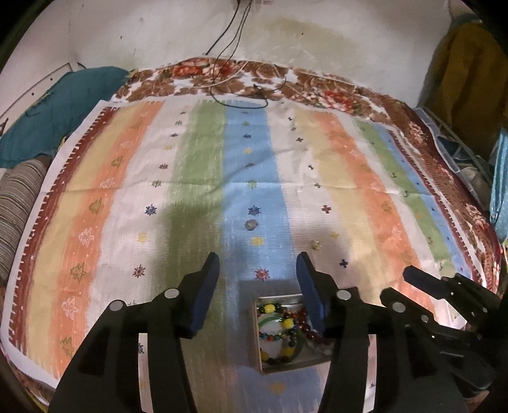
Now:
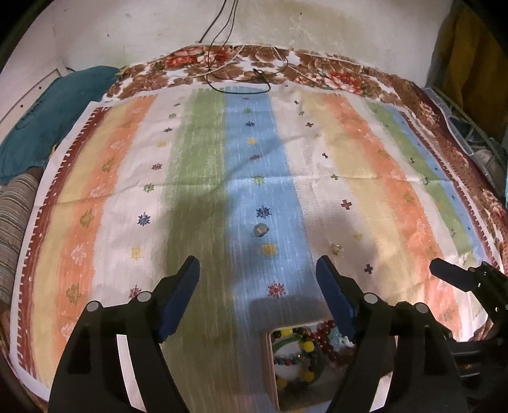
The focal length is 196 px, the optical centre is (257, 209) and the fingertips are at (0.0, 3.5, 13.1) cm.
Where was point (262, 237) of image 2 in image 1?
[252, 231]
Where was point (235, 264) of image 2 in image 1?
[228, 251]
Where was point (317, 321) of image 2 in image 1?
[296, 303]
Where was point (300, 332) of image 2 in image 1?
[281, 310]
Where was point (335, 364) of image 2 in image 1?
[312, 343]
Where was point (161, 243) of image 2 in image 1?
[165, 230]
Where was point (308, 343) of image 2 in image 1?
[288, 321]
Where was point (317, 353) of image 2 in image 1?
[297, 331]
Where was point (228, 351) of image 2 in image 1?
[218, 325]
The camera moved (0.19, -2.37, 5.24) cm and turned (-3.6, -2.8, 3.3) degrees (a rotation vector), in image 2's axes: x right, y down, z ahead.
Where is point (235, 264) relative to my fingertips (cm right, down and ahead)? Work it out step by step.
Same point in image 1: (228, 251)
Lens distortion: small
With the camera's turn undone = (228, 251) rotated by (3.6, 2.8, -3.3) degrees = (240, 239)
Parallax in y = 239 - 264 = -25 px
Pixels from centre = 239 - 209 = 30 px
Depth = (focal length × move down - pixels from centre × move ahead) / parallax = (196 × (-2.37) - 30 × 5.24) / (-25) = (-464.52 - 157.2) / (-25) = -621.72 / (-25) = 24.9 cm
Right of the camera ≈ -2.9 cm
Down from the camera ≈ 7.2 cm
Offset = (right, down, depth) - fingertips = (-2.9, 7.2, 24.9) - (0.0, 3.5, 13.1) = (-2.9, 3.7, 11.8) cm
Between the fingers? no
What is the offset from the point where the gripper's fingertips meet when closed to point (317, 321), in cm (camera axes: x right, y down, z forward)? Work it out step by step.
Same point in image 1: (296, 303)
Lens distortion: too large to triangulate
Depth ≈ 20.5 cm
Right of the camera ≈ 7.4 cm
Down from the camera ≈ 13.8 cm
Offset = (right, down, depth) - fingertips = (7.4, 13.8, 20.5) - (0.0, 3.5, 13.1) = (7.4, 10.3, 7.4) cm
Between the fingers? no
